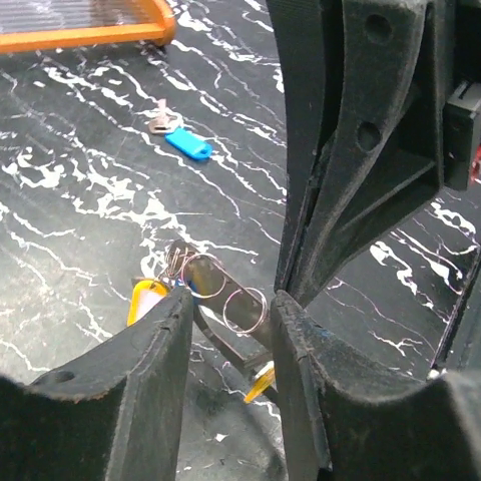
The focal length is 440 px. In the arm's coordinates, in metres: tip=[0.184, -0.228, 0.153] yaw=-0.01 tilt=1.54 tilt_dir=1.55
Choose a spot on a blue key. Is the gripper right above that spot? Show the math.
Blue key: pixel (180, 139)
Where the gripper would land: (167, 414)
Gap right in the image ≈ -0.013 m (measured parallel to the ground, though from here the point appears right of the landing spot)
Gap up in the image ≈ 0.238 m
Image right, in the arm's axes = (cos(yaw), sin(yaw)) = (cos(-0.01), sin(-0.01)) = (1.000, -0.010)
Image up, in the arm's axes = (-sin(yaw), cos(yaw)) = (0.010, 1.000)
Move = gap right · image right + gap up · image up = -0.013 · (1.000, -0.010) + 0.238 · (0.010, 1.000) = (-0.011, 0.238) m
New position = tip + move = (0.184, -0.228) + (-0.011, 0.238) = (0.173, 0.010) m
Length of the move = √((-0.011)² + 0.238²) = 0.238 m
Lined up (within 0.02 m)? 0.238 ≥ 0.02, so no
